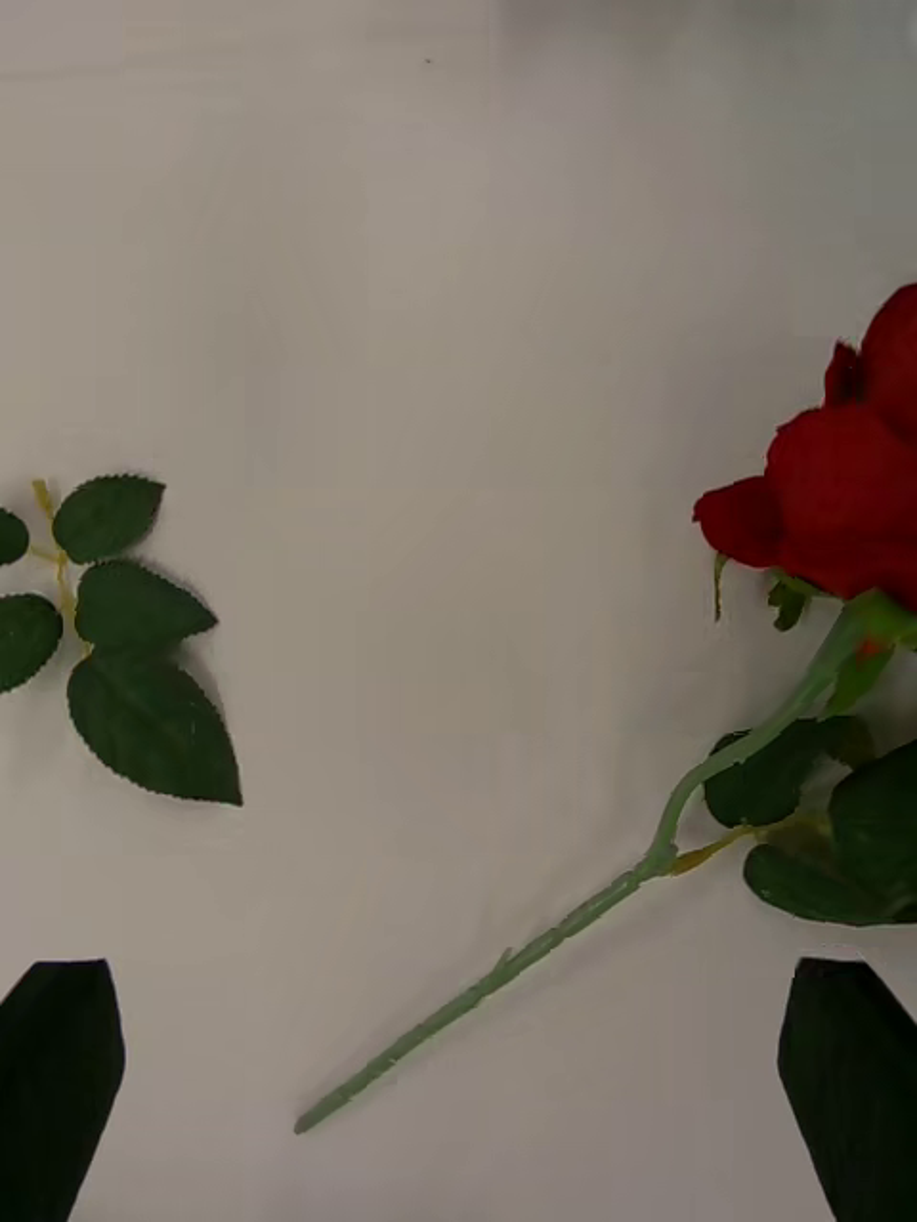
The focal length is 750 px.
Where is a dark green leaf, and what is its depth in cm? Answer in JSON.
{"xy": [151, 722], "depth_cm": 26.2}
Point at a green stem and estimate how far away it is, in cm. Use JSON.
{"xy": [514, 965], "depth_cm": 23.4}
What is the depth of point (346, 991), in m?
0.254
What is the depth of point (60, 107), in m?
0.274
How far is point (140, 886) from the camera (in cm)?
28.0
